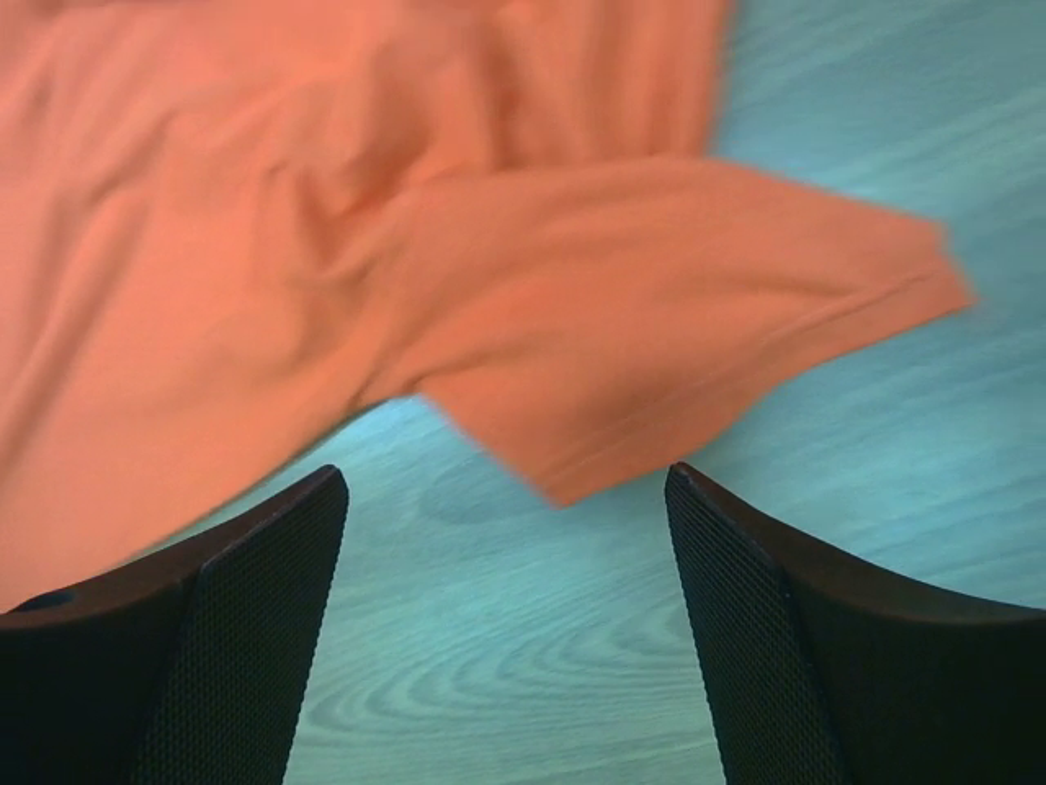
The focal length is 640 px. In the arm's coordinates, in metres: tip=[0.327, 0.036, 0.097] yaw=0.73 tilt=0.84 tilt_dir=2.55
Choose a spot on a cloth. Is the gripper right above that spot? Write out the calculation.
Cloth: pixel (285, 216)
Spot straight below the gripper: (572, 437)
Gap right in the image ≈ -0.112 m
Gap up in the image ≈ 0.084 m
Image right, in the arm's axes = (cos(yaw), sin(yaw)) = (cos(0.73), sin(0.73)) = (0.745, 0.667)
Image up, in the arm's axes = (-sin(yaw), cos(yaw)) = (-0.667, 0.745)
Move = gap right * image right + gap up * image up = -0.112 * (0.745, 0.667) + 0.084 * (-0.667, 0.745) = (-0.139, -0.012) m
New position = tip + move = (0.327, 0.036) + (-0.139, -0.012) = (0.188, 0.024) m
Length of the move = sqrt((-0.139)^2 + (-0.012)^2) = 0.140 m
Lined up (within 0.02 m)? 0.140 >= 0.02, so no
